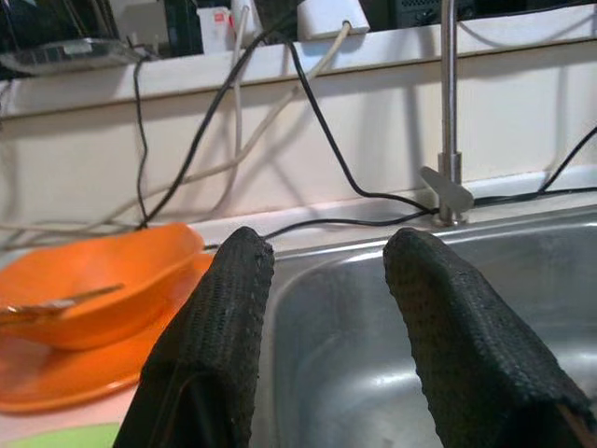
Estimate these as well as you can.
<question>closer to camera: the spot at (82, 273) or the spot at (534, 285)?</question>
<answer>spot at (82, 273)</answer>
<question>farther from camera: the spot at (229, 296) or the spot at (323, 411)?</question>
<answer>spot at (323, 411)</answer>
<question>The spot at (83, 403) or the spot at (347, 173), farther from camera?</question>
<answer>spot at (347, 173)</answer>
